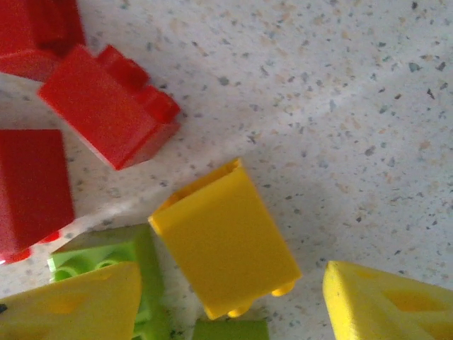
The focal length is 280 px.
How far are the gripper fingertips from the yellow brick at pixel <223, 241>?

About 1.8 centimeters

